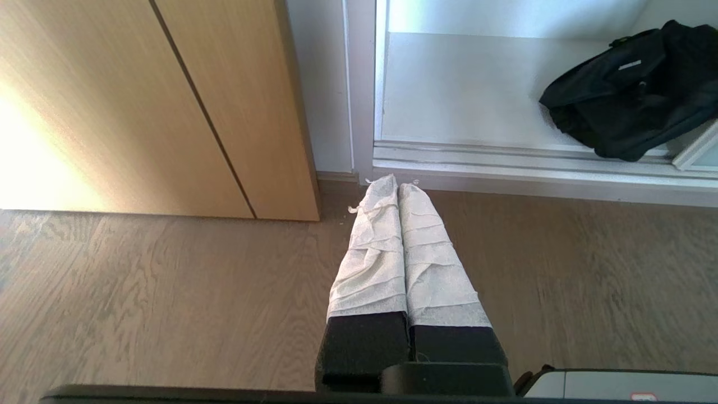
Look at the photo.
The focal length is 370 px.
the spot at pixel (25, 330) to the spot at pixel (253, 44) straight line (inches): 31.5
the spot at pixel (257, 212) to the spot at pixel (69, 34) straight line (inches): 19.1
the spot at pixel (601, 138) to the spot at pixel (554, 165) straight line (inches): 4.5
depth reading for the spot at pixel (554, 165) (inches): 36.2
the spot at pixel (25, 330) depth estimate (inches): 30.9
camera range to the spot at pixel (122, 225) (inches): 36.2
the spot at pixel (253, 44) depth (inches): 20.1
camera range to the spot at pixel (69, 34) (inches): 20.1
